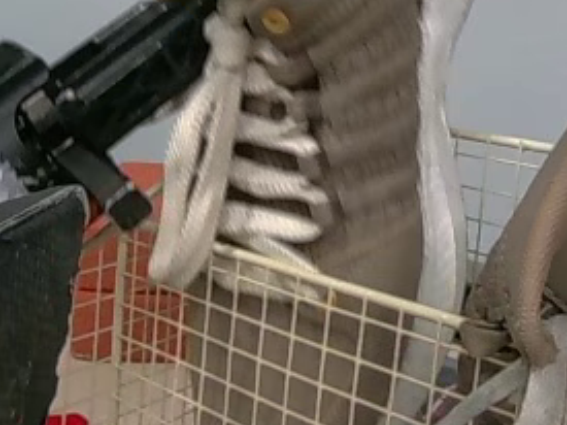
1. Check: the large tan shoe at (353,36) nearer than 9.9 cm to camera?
No
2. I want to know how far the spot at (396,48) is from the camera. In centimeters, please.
21.2
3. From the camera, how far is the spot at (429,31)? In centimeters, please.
22.0
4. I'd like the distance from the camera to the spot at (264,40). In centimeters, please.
20.8
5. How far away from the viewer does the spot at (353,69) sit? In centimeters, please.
20.9
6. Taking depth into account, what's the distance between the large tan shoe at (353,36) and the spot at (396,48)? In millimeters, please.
14
